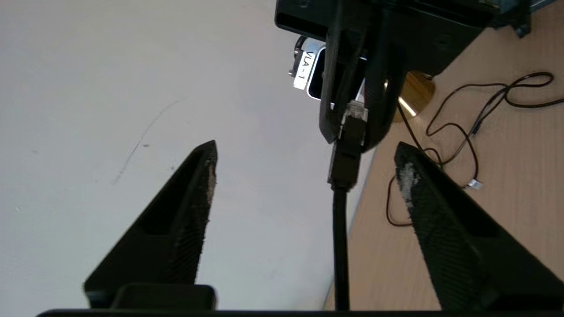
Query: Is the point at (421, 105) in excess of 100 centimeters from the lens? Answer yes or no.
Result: No.
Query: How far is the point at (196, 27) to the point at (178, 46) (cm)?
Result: roughly 5.2 centimeters
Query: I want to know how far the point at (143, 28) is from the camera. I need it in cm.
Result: About 43.4 centimeters from the camera.
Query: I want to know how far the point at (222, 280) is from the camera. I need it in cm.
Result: It's 41.3 centimeters away.
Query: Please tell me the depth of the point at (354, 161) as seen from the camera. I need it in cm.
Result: Its depth is about 12.5 centimeters.
